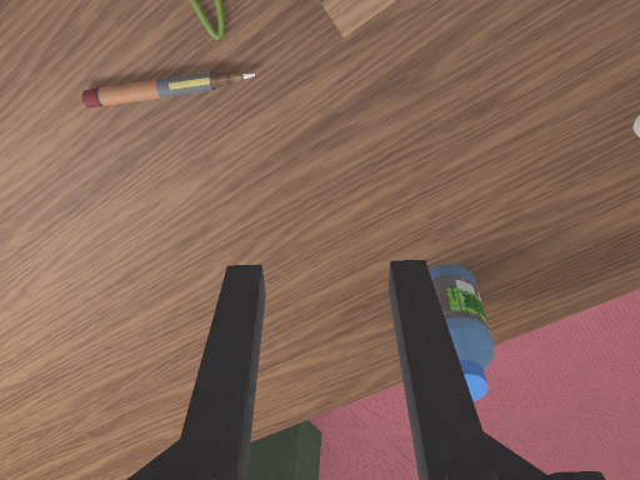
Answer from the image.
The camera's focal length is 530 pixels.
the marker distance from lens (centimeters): 35.8
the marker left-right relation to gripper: left
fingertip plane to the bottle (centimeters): 18.0
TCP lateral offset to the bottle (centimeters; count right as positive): 10.6
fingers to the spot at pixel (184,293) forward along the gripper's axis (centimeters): 26.5
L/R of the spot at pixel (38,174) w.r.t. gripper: left
